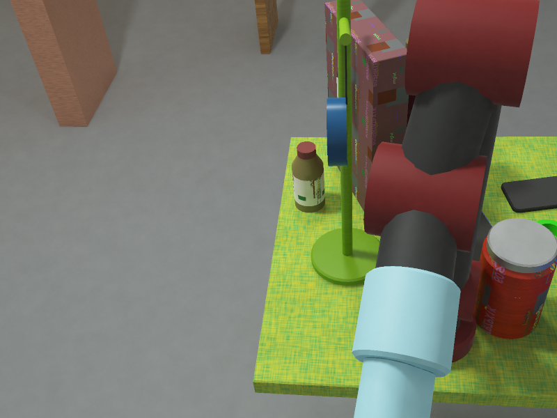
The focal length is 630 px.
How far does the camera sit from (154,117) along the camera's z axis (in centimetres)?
261.6

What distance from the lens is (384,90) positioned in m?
0.858

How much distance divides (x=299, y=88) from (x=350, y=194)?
187.6cm

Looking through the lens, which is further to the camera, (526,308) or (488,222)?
(488,222)

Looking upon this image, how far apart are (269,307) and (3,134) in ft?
6.872

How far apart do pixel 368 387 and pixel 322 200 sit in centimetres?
62.9

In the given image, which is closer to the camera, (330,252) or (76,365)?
(330,252)

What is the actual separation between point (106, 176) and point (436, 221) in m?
2.043

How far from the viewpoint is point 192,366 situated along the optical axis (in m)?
1.720

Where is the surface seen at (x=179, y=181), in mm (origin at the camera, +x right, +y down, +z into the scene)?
(-362, -100, 2300)

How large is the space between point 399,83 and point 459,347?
35.7 cm

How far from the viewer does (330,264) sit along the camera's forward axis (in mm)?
948

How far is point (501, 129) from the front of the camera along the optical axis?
235.8 centimetres

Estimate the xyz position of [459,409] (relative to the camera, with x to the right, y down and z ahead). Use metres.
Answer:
(0.448, 0.497, 1.565)

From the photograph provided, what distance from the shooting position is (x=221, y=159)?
237.4cm

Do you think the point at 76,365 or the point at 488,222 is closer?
the point at 488,222

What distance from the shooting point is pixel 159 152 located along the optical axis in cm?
243.9

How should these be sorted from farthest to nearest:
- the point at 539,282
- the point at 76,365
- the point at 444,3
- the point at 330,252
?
the point at 76,365 > the point at 330,252 > the point at 539,282 > the point at 444,3

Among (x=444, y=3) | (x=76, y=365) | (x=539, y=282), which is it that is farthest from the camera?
(x=76, y=365)

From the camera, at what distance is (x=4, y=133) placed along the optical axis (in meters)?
2.625

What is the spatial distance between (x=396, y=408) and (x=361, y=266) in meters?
0.522

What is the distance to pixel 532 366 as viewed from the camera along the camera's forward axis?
31.93 inches

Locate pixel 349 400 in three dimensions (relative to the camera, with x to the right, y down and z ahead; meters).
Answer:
(0.180, 0.489, 1.607)
